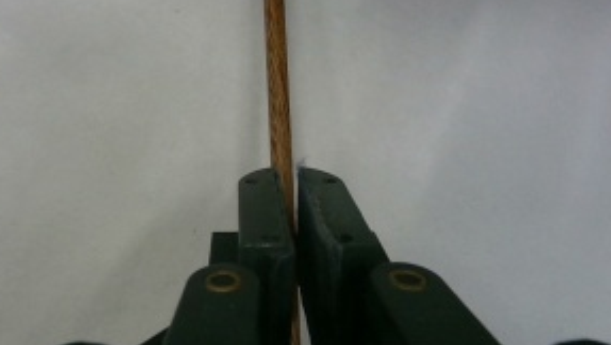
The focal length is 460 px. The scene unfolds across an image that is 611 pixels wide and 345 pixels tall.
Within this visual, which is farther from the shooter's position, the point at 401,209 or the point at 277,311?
the point at 401,209

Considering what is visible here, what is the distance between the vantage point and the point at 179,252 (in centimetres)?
11.8

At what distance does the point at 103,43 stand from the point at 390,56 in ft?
0.290

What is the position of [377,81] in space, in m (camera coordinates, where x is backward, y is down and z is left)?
(-0.145, -0.028, -0.022)

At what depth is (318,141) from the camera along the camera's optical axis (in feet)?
0.443

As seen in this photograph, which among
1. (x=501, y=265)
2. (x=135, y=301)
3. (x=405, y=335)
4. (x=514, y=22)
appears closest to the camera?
(x=405, y=335)

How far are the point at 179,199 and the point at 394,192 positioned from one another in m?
0.060

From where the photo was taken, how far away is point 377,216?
5.15 inches

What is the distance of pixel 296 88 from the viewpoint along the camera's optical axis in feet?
0.458

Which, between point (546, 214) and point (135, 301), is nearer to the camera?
point (135, 301)

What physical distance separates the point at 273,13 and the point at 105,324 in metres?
0.103

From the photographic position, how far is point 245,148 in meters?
0.131

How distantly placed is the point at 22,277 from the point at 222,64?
0.081 m

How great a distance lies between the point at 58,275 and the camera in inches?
4.36

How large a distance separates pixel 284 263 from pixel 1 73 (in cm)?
10.8

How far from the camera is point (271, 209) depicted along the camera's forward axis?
0.088 metres

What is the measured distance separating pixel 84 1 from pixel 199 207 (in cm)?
7.6

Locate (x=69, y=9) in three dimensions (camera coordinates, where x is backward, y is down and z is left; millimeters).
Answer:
(-135, -51, 73)

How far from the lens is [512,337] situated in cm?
12.7

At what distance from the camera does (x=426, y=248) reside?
130 mm

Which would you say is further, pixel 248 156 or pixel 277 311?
pixel 248 156

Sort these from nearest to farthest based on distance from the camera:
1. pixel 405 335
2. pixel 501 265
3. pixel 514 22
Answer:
pixel 405 335, pixel 501 265, pixel 514 22

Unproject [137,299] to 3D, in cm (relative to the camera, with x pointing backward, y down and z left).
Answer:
(-11.3, 3.2, 4.3)
